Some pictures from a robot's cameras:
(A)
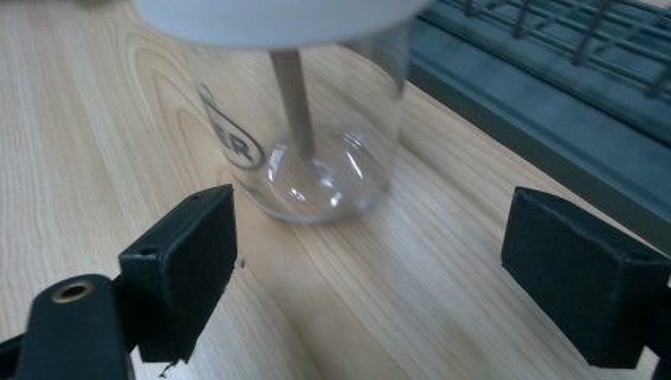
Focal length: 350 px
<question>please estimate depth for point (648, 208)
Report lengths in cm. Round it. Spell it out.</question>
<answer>Thirteen centimetres.</answer>
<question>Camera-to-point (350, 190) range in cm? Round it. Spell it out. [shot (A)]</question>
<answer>Thirteen centimetres.</answer>
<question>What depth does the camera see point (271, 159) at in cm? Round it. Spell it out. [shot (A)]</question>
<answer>Eleven centimetres.</answer>
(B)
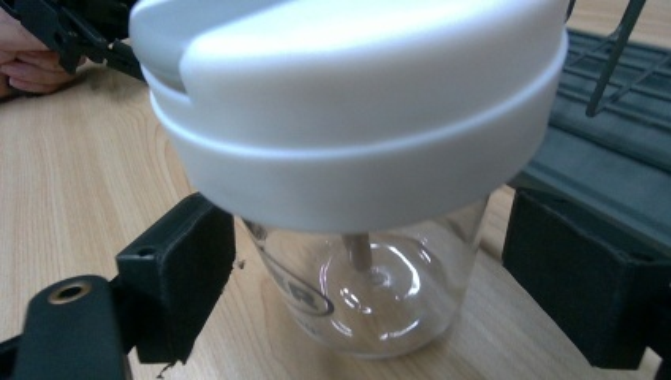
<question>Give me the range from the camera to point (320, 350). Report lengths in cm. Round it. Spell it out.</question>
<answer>Thirteen centimetres.</answer>
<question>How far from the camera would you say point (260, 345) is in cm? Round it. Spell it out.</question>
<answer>Thirteen centimetres.</answer>
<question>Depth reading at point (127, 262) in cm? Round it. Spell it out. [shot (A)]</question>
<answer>Six centimetres.</answer>
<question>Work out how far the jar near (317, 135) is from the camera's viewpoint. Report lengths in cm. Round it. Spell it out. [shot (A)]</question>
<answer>Eleven centimetres.</answer>
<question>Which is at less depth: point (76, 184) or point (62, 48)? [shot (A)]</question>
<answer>Point (76, 184).</answer>
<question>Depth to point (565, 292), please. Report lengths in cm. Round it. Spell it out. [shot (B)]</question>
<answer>Seven centimetres.</answer>
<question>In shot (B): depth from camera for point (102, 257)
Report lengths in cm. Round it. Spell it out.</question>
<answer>Eighteen centimetres.</answer>
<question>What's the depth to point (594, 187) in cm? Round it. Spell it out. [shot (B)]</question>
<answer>Fifteen centimetres.</answer>
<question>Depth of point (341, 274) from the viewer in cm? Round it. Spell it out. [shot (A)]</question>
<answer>Thirteen centimetres.</answer>
